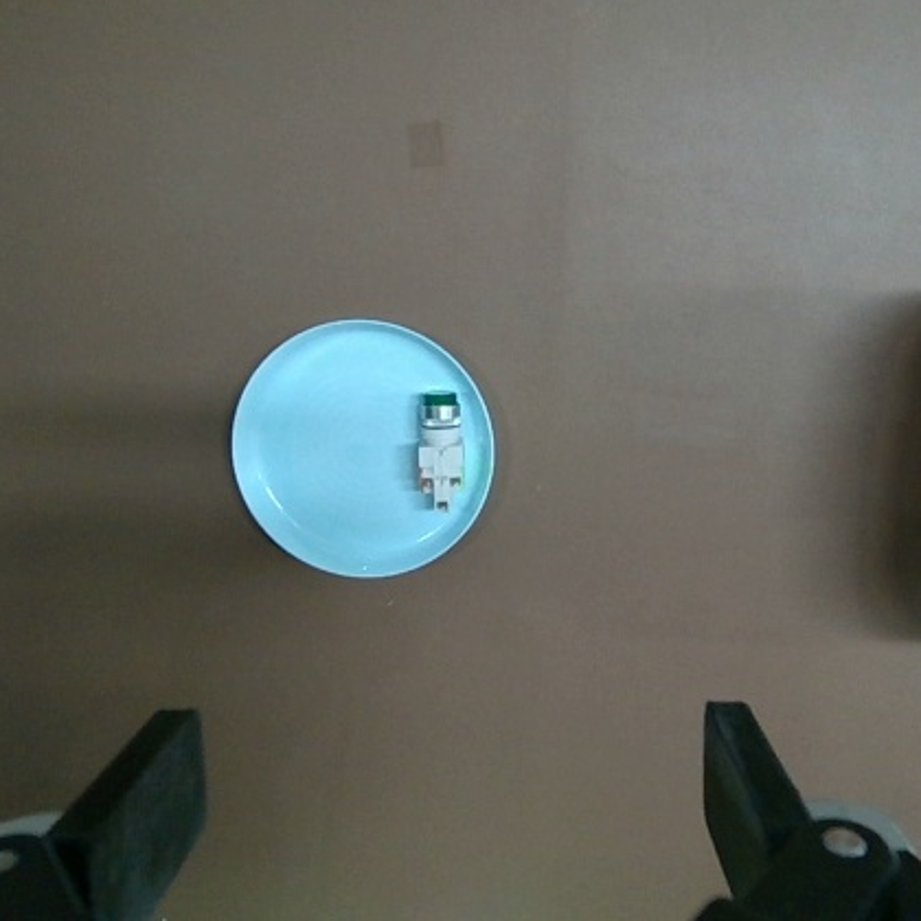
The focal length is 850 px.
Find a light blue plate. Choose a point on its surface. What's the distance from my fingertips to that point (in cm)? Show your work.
Where the fingertips would meet: at (458, 725), depth ≈ 16.4 cm
Light blue plate: at (325, 411), depth ≈ 60.7 cm
Ahead = object depth − fingertip depth = 60.7 − 16.4 = 44.3 cm
Right of the fingertips ≈ -12.2 cm
Down from the fingertips ≈ -5.7 cm
Total distance = √(ahead² + right² + down²) = √(44.3² + (-12.2)² + (-5.7)²) = 46.3 cm
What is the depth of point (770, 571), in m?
0.623
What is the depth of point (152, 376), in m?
0.610
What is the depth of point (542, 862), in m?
0.664
